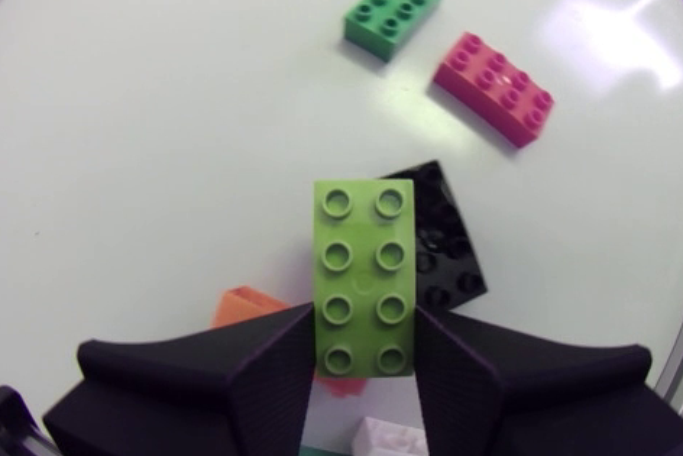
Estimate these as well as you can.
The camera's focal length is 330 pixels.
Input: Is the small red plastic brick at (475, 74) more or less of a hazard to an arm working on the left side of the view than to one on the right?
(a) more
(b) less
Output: (b) less
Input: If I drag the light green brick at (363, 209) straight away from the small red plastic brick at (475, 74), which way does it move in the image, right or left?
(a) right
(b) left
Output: (b) left
